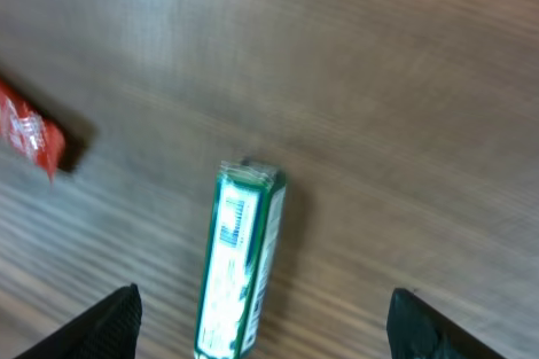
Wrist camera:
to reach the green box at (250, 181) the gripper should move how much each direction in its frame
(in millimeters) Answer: 6 millimetres left, then 2 millimetres up, then 67 millimetres forward
